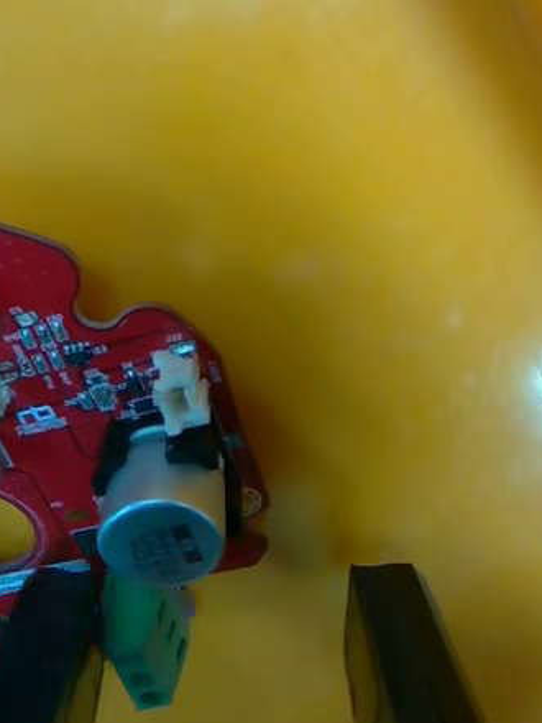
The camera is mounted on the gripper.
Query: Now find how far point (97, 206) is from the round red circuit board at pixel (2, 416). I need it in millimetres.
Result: 35
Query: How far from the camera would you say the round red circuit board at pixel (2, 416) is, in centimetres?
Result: 10
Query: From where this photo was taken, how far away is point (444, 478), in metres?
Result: 0.11
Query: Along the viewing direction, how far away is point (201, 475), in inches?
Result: 4
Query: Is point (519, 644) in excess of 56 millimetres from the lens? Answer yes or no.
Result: yes
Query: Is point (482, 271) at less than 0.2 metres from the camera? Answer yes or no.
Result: yes
